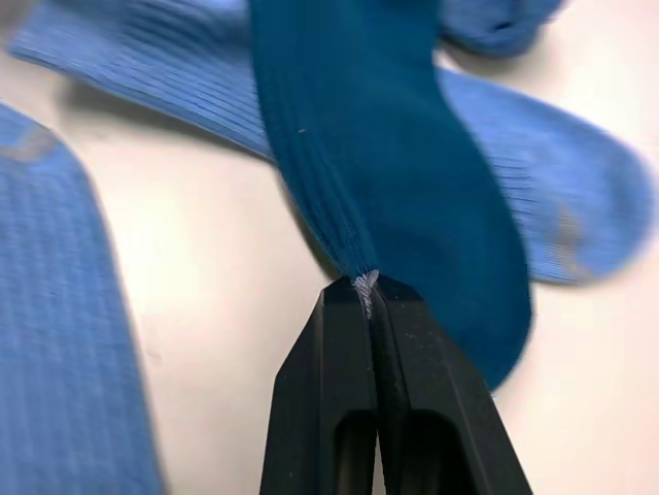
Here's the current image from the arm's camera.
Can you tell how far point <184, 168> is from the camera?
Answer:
It's 0.118 meters away.
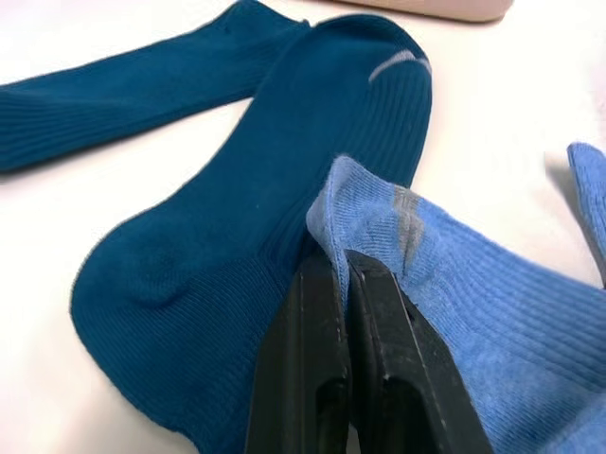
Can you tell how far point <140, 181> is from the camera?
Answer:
It's 0.148 meters away.
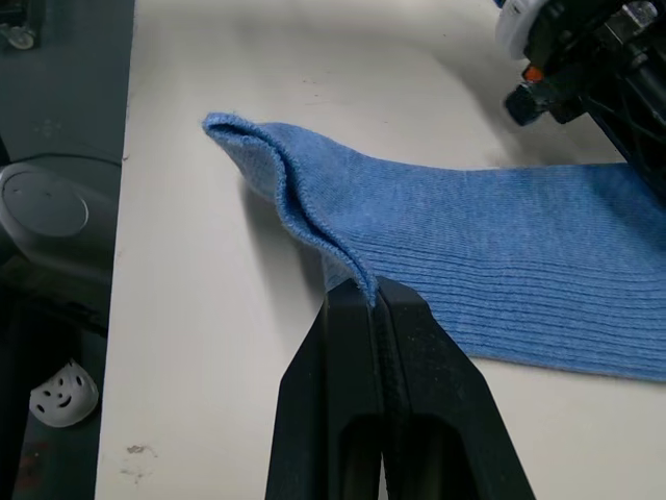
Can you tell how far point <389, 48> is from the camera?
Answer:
It's 0.207 meters away.
